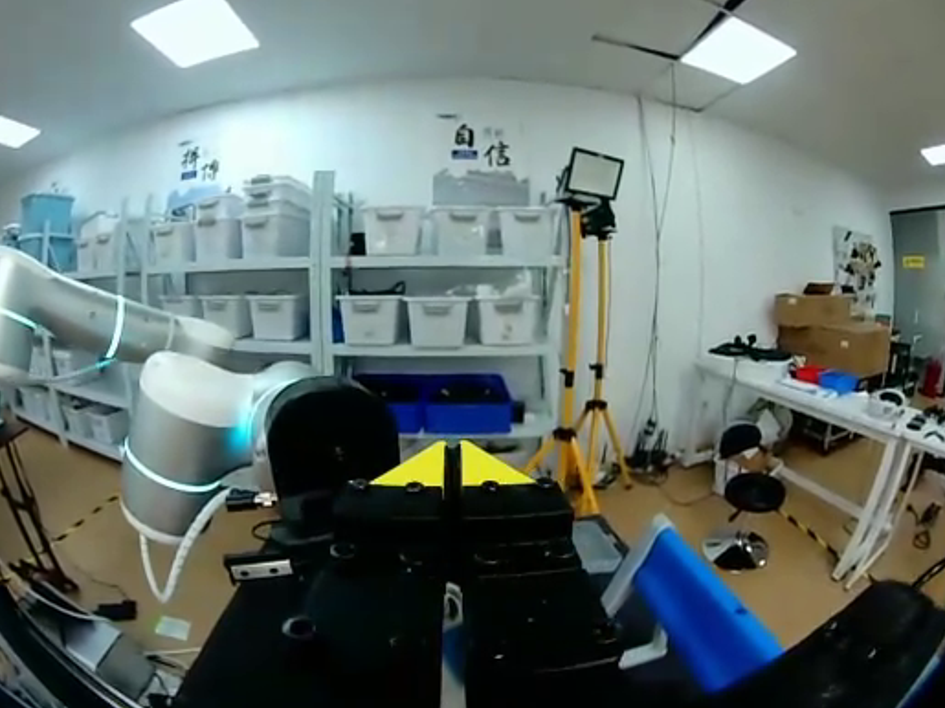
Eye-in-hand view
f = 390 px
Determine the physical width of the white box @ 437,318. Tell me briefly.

Close to 0.8 feet.

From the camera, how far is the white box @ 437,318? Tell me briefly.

Somewhere near 5.6 feet.

